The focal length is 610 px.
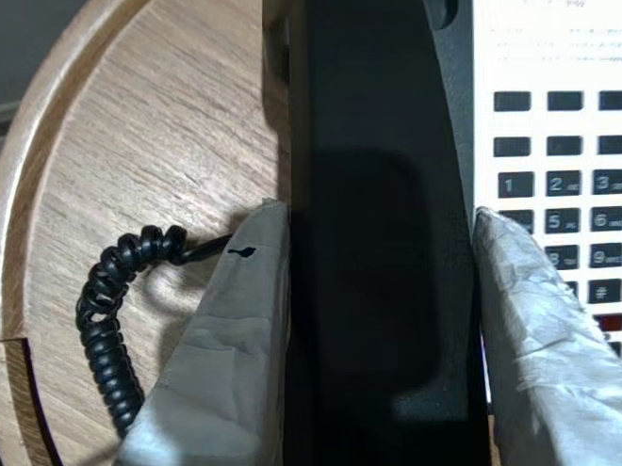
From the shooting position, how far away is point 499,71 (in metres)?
0.241

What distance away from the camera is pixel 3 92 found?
0.672 m

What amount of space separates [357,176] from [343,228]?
0.037ft

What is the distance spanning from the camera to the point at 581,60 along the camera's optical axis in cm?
24.5

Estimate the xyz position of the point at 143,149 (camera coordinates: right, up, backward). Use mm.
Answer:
(-73, 37, -277)

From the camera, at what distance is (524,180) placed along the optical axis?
0.247 m

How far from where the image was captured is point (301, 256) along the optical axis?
0.106 metres

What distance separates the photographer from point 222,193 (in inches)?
11.10

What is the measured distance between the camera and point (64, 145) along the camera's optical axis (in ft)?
0.895

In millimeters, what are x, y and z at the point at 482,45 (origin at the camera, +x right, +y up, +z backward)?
(66, 72, -238)

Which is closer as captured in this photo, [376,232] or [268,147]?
[376,232]

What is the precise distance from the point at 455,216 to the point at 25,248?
0.216 m

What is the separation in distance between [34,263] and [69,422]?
0.231 ft

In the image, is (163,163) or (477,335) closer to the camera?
(477,335)

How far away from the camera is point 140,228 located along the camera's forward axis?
0.910ft

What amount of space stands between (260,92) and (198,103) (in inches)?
1.11

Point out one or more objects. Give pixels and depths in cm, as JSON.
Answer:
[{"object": "phone handset", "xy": [375, 190], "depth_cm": 11.1}]

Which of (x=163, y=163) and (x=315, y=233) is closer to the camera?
(x=315, y=233)
